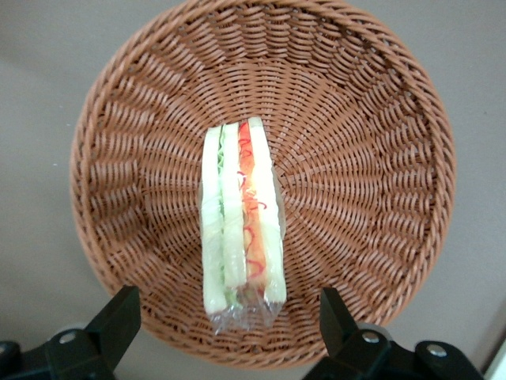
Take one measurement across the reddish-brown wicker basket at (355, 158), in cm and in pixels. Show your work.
Actual size: about 29.0 cm
Opposite edges: (70, 184), (455, 184)
Apparent size = 455 - 70 = 385 px
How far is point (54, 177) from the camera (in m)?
0.28
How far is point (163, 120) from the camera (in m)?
0.27
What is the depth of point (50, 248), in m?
0.29
